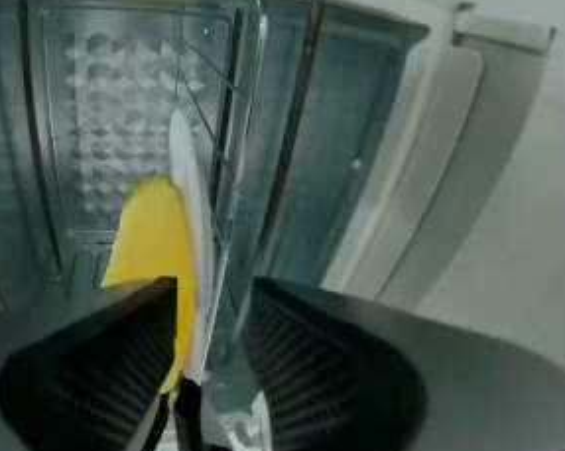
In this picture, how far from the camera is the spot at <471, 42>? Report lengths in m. About 0.078 metres.
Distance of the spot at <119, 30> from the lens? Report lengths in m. It's about 0.199 metres away.
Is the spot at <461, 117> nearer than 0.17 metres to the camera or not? yes
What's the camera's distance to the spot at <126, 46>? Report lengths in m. Estimated at 0.214 metres.
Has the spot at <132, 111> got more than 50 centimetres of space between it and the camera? no
